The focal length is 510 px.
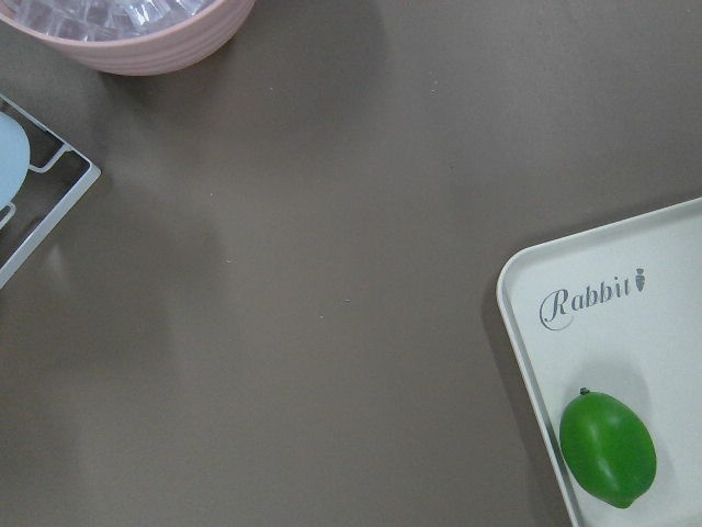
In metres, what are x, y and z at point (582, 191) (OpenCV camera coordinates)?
(0.177, -0.057, 0.390)

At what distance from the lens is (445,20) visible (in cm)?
40.9

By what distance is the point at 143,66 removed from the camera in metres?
0.33

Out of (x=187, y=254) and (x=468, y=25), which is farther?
(x=468, y=25)

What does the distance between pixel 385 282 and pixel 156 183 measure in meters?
0.18

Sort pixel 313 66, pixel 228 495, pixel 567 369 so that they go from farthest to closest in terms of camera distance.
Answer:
pixel 313 66 → pixel 567 369 → pixel 228 495

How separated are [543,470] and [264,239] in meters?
0.26

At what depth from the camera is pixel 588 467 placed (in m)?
0.32

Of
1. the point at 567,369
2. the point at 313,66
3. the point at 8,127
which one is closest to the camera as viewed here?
the point at 8,127

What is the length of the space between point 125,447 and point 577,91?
426 millimetres

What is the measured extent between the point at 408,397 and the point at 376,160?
17.6 cm

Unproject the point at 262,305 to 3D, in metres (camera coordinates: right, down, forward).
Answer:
(-0.064, 0.028, 0.365)

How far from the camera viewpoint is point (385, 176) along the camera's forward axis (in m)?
0.39

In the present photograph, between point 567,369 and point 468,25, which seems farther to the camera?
point 468,25

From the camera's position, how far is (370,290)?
370mm

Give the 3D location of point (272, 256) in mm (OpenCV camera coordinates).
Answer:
(-57, -7, 371)

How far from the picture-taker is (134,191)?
0.38m

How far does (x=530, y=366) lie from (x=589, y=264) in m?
0.09

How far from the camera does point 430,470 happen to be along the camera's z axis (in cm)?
35.1

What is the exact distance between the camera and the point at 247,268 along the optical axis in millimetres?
369

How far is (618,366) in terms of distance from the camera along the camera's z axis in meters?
0.37

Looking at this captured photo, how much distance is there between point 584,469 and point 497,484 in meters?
0.06
